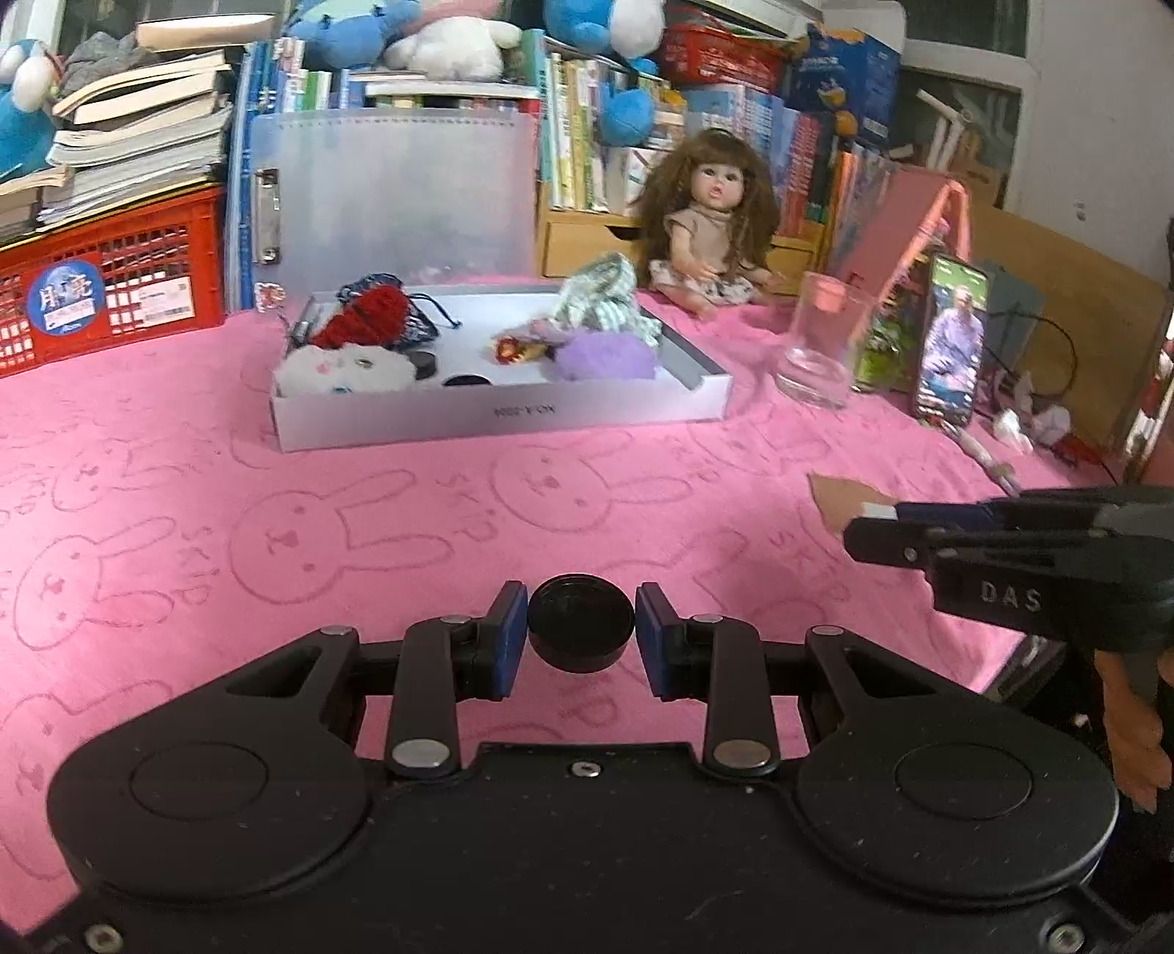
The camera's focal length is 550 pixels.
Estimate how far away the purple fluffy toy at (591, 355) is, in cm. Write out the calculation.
Real size ≈ 7.0 cm
Edges: (555, 355), (656, 355)
Size in the image = 656 − 555 = 101 px
Depth = focal length × real size ÷ size in the image = 550 × 7.0 ÷ 101 = 38.1 cm
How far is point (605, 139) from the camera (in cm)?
61.4
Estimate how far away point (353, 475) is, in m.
0.272
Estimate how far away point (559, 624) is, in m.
0.151
